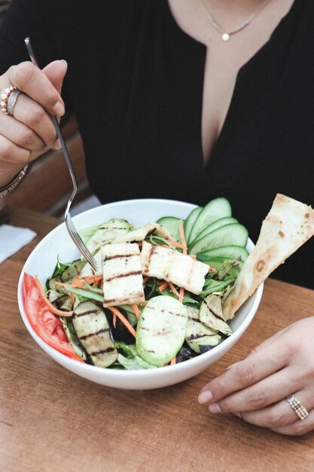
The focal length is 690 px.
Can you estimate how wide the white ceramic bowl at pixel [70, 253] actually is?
approx. 18.4 cm
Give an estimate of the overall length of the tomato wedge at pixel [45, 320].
approx. 8.3 cm
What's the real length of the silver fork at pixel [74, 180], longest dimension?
approx. 20.8 cm
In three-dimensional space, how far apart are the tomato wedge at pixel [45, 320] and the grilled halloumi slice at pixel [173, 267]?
approx. 11.2 cm
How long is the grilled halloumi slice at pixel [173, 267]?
approx. 5.7 cm
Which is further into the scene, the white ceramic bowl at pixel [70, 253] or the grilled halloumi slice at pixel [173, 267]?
the white ceramic bowl
